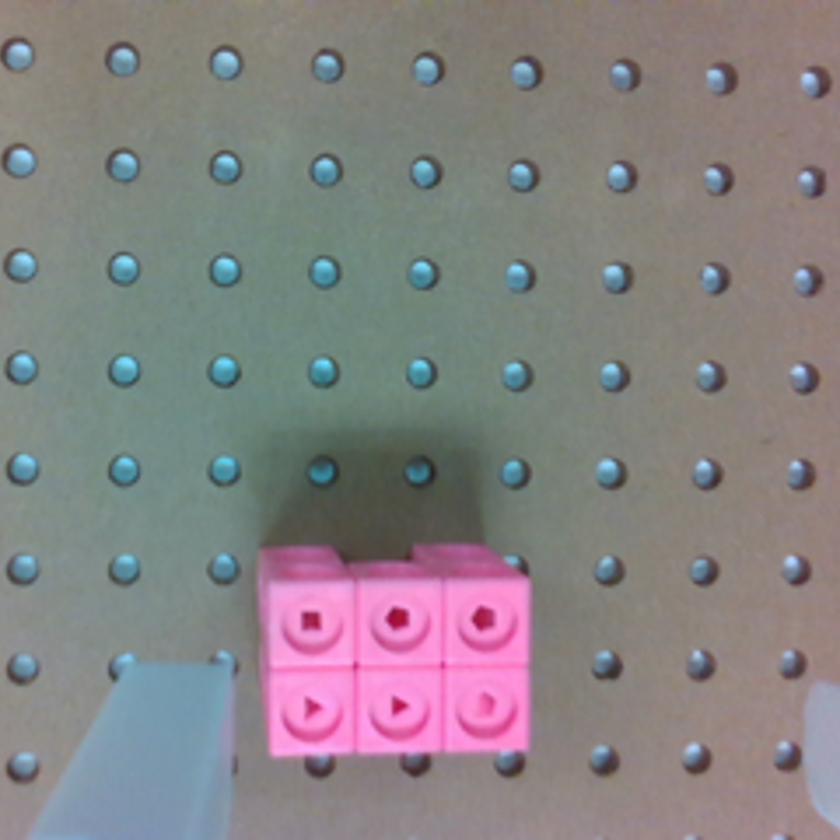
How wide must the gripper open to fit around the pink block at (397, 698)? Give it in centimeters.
A grasp on the pink block at (397, 698) requires a jaw opening of about 1.8 cm.
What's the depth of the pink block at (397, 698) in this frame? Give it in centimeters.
Judging by eye, the pink block at (397, 698) is 24.2 cm from the camera.
